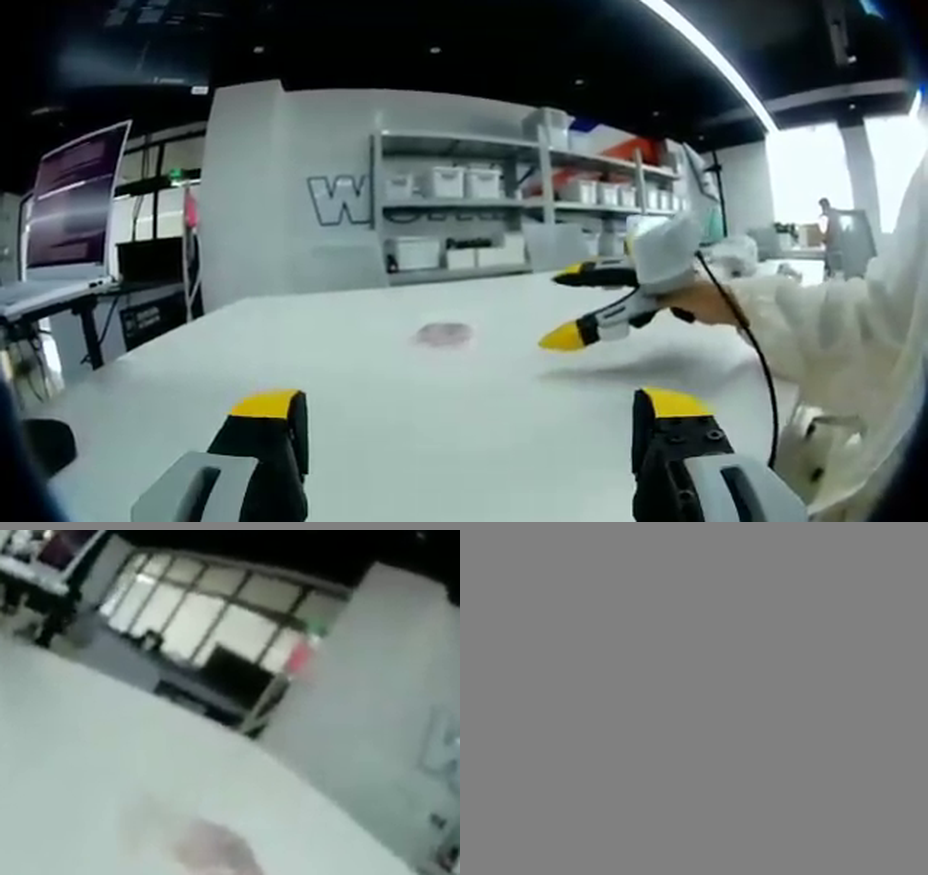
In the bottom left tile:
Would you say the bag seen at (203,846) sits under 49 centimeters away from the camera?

yes

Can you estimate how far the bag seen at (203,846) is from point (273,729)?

268.2 centimeters

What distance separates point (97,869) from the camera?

18.5 centimeters

